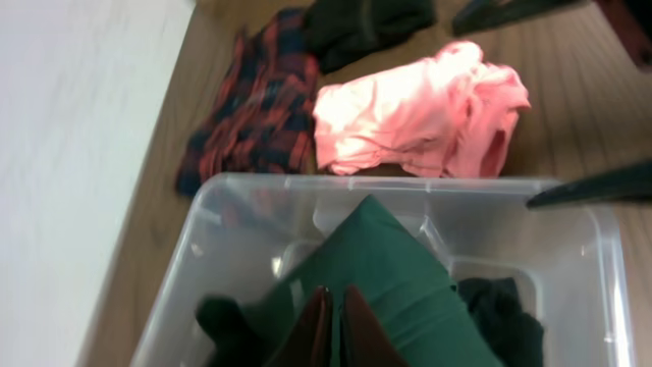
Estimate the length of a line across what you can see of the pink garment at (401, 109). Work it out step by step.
True size: about 20.8 cm
Edges: (314, 109), (515, 109)
Apparent size = 515 - 314 = 201 px
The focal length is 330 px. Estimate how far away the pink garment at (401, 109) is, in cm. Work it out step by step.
Depth = focal length * true size / apparent size = 330 * 20.8 / 201 = 34.1 cm
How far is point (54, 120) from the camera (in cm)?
45.2
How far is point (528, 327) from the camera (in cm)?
21.9
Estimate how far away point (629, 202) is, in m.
0.12
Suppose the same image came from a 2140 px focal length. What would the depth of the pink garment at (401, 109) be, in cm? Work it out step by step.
Depth = focal length * true size / apparent size = 2140 * 20.8 / 201 = 221.5 cm
